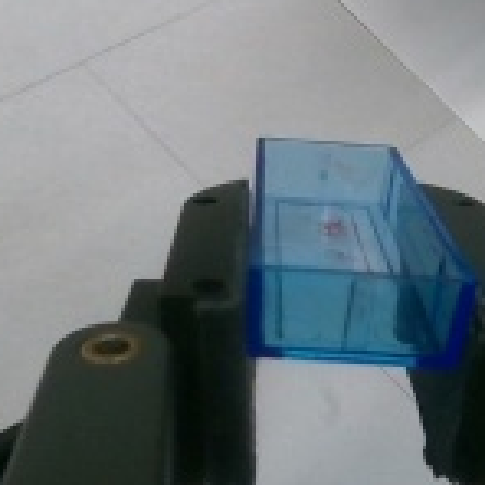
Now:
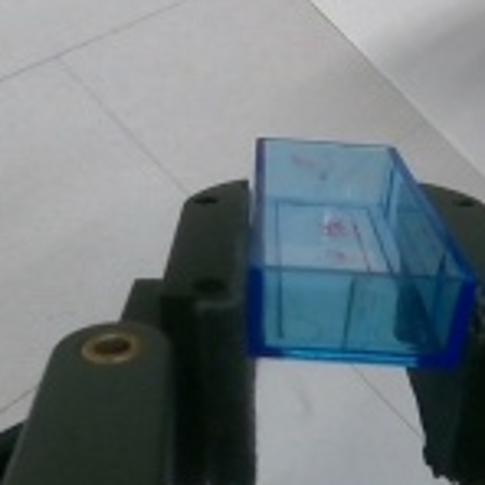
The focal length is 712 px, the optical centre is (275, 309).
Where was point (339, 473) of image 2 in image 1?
[366, 473]
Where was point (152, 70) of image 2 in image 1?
[177, 73]
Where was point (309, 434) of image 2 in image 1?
[336, 434]
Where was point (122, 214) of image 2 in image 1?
[148, 217]
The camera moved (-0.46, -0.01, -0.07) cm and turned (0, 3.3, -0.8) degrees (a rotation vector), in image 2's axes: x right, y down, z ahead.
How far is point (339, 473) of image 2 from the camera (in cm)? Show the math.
Same point in image 1: (366, 473)
Lens distortion: small
Corrected for the turn = (366, 473) rotated by (0, -3.3, 0.8) degrees = (322, 473)
Disparity in x = 322 − 339 = -17 px
Pixels from centre = 322 − 275 = 47 px
Depth = (focal length × move right − pixels from centre × move ahead) / disparity = (712 × (-0.46) − 47 × (-0.07)) / (-17) = (-327.52 − (-3.29)) / (-17) = -324.23 / (-17) = 19.1 cm
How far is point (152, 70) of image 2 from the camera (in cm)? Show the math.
Same point in image 1: (177, 73)
Lens distortion: small
Corrected for the turn = (177, 73) rotated by (0, -3.3, 0.8) degrees = (138, 69)
Disparity in x = 138 − 152 = -14 px
Pixels from centre = 138 − 275 = -137 px
Depth = (focal length × move right − pixels from centre × move ahead) / disparity = (712 × (-0.46) − (-137) × (-0.07)) / (-14) = (-327.52 − 9.59) / (-14) = -337.11 / (-14) = 24.1 cm
